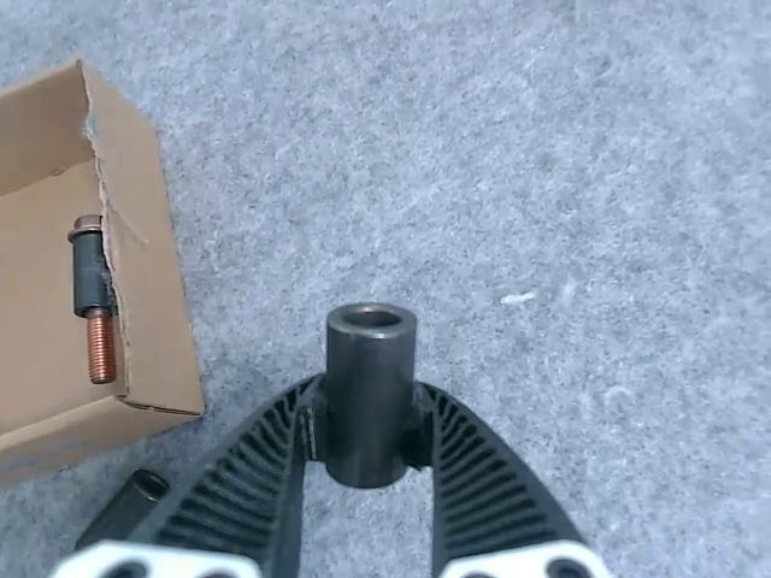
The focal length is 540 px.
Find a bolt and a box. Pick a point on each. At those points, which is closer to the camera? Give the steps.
Bolt: pixel (92, 283), depth ≈ 23.2 cm
Box: pixel (78, 149), depth ≈ 26.8 cm
Depths: 23.2 < 26.8
Closer to the camera: bolt
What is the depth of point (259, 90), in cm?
26.5
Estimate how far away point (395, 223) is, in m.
0.23
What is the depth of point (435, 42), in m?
0.25
